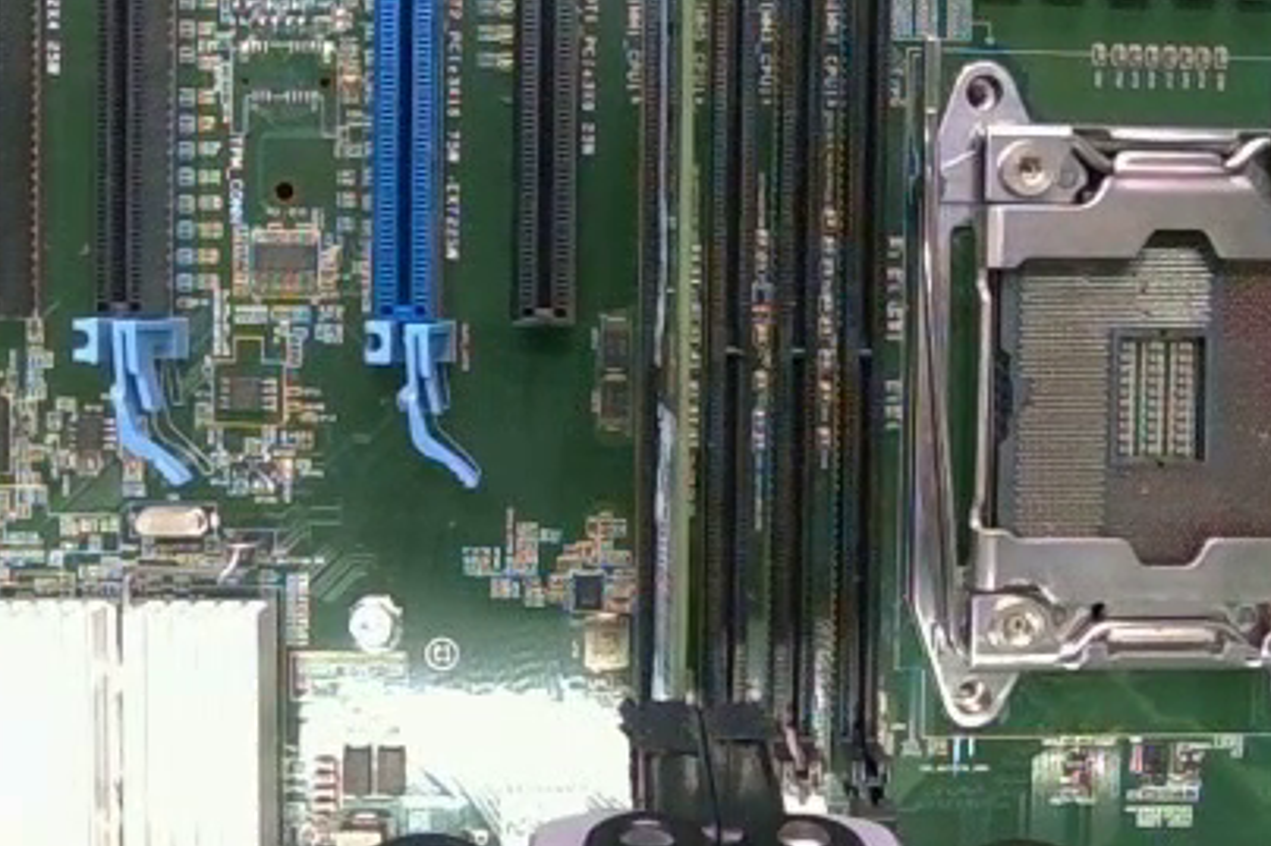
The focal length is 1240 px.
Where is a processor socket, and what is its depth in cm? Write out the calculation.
Pixel: (1168, 394)
Edge pixels: (1168, 130), (1168, 665)
Apparent size = 665 - 130 = 535 px
Real size ≈ 8.3 cm
Distance from the camera = focal length × real size / apparent size = 1240 × 8.3 / 535 = 19.2 cm
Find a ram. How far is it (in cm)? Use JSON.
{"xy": [687, 218], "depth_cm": 18.7}
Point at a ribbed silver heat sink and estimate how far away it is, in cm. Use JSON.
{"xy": [117, 737], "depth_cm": 18.1}
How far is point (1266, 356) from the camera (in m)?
0.193
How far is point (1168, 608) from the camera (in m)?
0.191
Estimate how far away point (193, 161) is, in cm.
18.8
